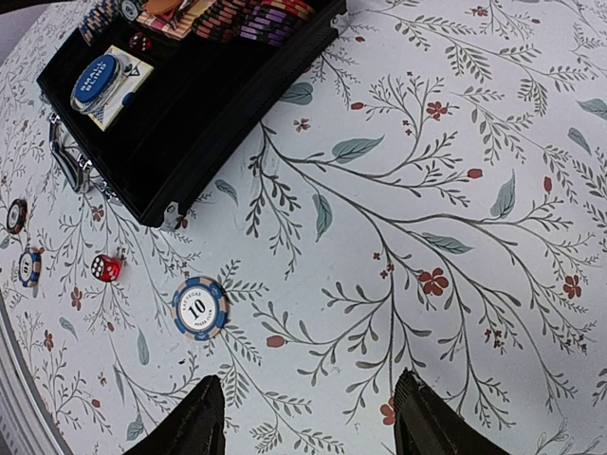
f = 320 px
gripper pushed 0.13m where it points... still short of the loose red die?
no
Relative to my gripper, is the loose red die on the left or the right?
left
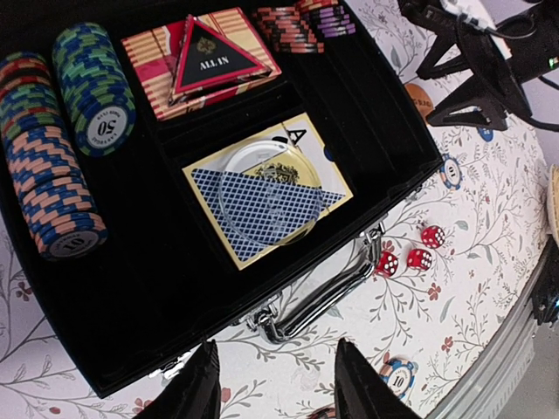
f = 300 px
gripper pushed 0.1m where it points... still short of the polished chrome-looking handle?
no
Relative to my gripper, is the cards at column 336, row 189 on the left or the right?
right
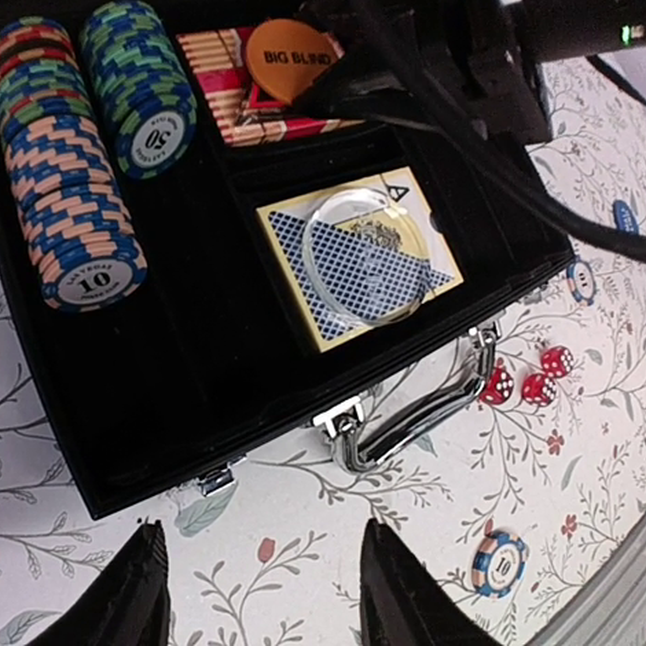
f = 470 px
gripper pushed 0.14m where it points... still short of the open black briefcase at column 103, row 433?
no
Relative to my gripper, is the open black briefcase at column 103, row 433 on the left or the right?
left
